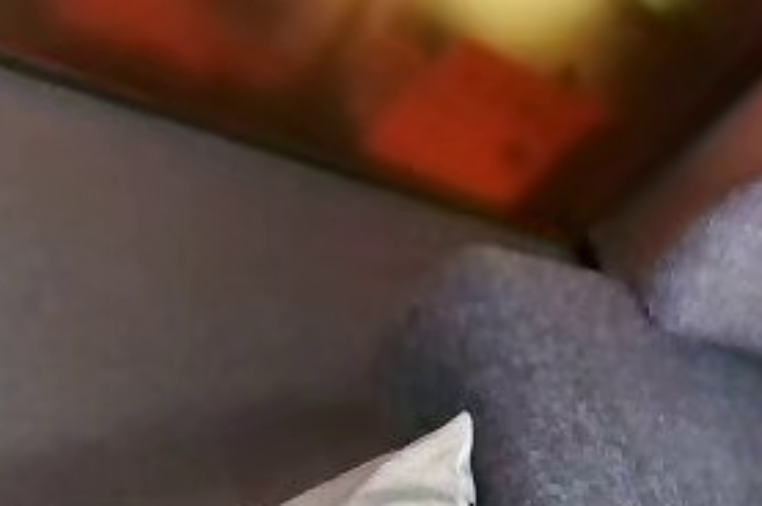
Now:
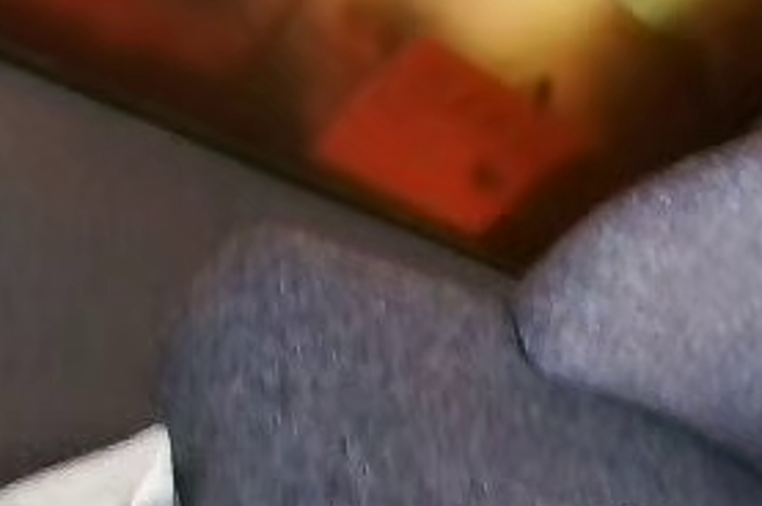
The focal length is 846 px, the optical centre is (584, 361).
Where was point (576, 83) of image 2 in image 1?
[596, 67]
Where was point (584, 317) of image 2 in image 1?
[697, 287]
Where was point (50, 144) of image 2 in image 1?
[160, 172]
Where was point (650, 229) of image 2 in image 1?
[748, 215]
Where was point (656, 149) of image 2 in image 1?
[661, 118]
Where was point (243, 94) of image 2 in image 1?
[305, 106]
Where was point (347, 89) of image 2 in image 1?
[396, 92]
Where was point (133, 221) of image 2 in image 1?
[239, 233]
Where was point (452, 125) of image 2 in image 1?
[485, 114]
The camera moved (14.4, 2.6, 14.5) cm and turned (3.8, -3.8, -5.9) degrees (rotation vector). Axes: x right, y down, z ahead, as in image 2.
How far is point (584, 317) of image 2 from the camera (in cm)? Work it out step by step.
Match in image 1: (697, 287)
Lens distortion: small
With the camera's turn undone = (697, 287) rotated by (-3.8, 3.8, 5.9) degrees = (758, 358)
Parallax in x = 758 - 584 = 174 px
Pixels from centre = 758 - 584 = 174 px
Depth = (focal length * move right - pixels from centre * move ahead) / parallax = (846 * 14.4 - 174 * 14.5) / 174 = (12182.4 - 2523) / 174 = 9659.4 / 174 = 55.5 cm
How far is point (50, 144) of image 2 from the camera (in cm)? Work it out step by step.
Match in image 1: (160, 172)
Lens distortion: small
With the camera's turn undone = (160, 172) rotated by (-3.8, 3.8, 5.9) degrees = (251, 197)
Parallax in x = 251 - 50 = 201 px
Pixels from centre = 251 - 584 = -333 px
Depth = (focal length * move right - pixels from centre * move ahead) / parallax = (846 * 14.4 - (-333) * 14.5) / 201 = (12182.4 - (-4828.5)) / 201 = 17010.9 / 201 = 84.6 cm
